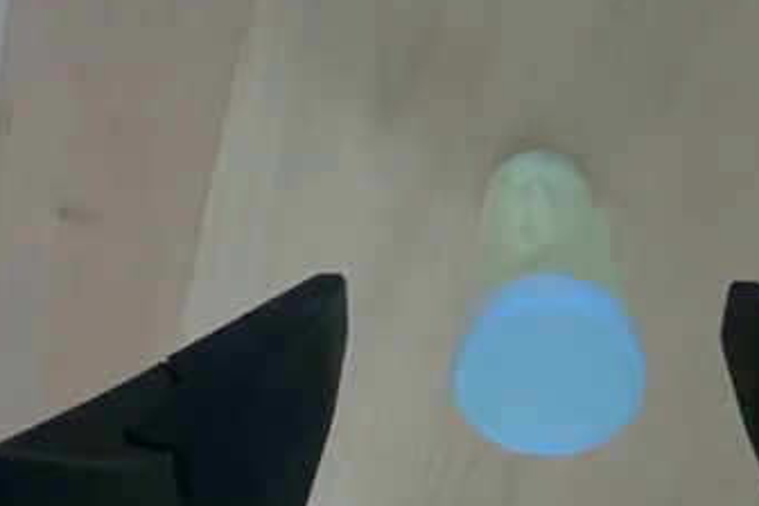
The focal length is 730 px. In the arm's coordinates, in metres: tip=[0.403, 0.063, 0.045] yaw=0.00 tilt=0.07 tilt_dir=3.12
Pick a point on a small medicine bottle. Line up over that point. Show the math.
Small medicine bottle: at (550, 317)
Spot straight below the gripper: (539, 314)
Error right in the picture ≈ 0.001 m
Error up in the picture ≈ 0.006 m
Picture right, in the arm's axes = (cos(yaw), sin(yaw)) = (cos(0.00), sin(0.00)) = (1.000, 0.000)
Picture up, in the arm's axes = (-sin(yaw), cos(yaw)) = (0.000, 1.000)
Move = error right * picture right + error up * picture up = 0.001 * (1.000, 0.000) + 0.006 * (0.000, 1.000) = (0.001, 0.006) m
Target = tip + move = (0.403, 0.063) + (0.001, 0.006) = (0.404, 0.069) m
Distance to move = sqrt(0.001^2 + 0.006^2) = 0.006 m
Already lined up (within 0.02 m)? 0.006 < 0.02, so yes
